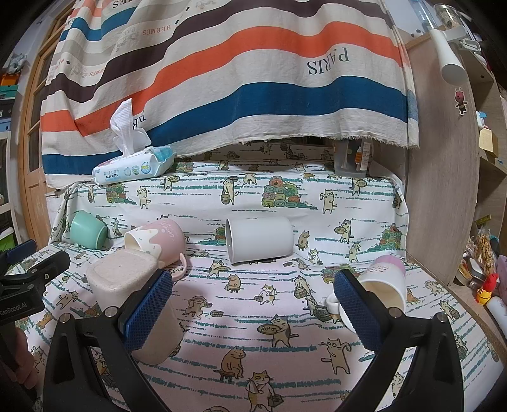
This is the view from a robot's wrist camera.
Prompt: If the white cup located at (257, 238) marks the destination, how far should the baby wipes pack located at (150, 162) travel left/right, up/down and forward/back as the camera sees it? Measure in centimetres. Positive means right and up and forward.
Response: +22.7, -15.0, -4.7

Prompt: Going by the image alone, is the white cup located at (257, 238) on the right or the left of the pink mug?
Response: right

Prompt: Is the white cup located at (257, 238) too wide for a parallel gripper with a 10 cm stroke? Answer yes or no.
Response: no

